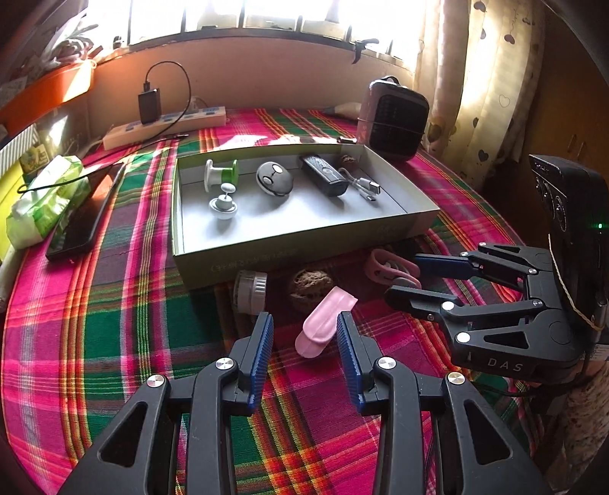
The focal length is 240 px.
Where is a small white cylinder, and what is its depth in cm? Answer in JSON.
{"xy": [251, 291], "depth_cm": 13.2}
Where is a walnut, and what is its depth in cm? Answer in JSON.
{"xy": [310, 284], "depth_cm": 14.0}
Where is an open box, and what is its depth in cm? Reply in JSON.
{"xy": [304, 255], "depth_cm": 17.2}
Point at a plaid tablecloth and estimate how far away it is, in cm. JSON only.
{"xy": [113, 324], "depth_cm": 12.2}
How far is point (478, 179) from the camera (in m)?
0.74
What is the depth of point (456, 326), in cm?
10.6
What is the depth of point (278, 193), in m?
0.22
